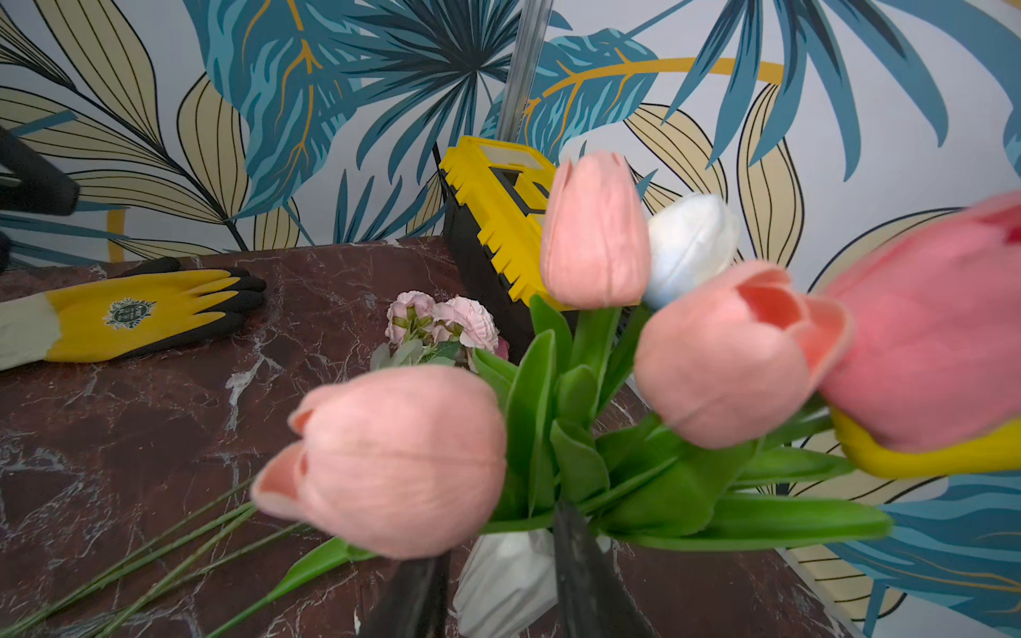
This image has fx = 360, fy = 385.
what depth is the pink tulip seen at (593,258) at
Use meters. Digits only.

0.100

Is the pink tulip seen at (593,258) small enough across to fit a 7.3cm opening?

Yes

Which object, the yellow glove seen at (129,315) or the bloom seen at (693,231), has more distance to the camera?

yellow glove

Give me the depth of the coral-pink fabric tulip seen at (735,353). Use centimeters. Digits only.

6.4

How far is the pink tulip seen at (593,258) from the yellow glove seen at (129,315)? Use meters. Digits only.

0.506

